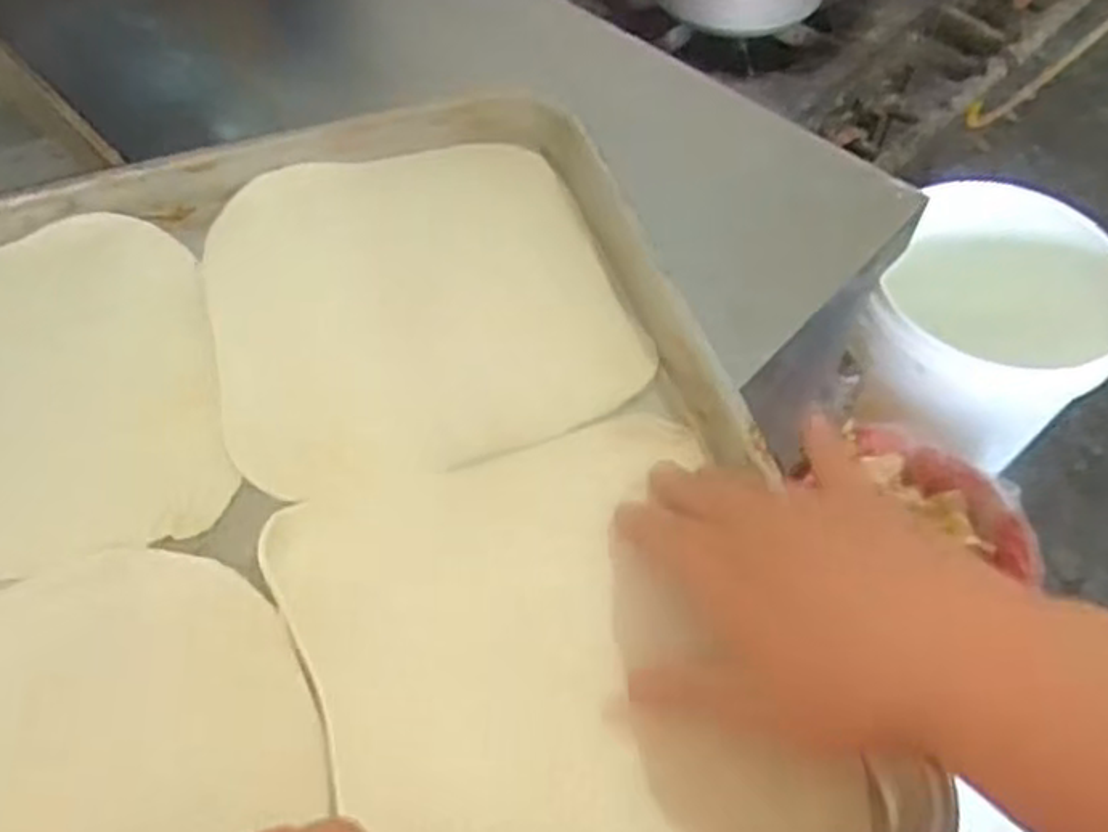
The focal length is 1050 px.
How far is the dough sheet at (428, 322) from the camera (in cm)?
50.2
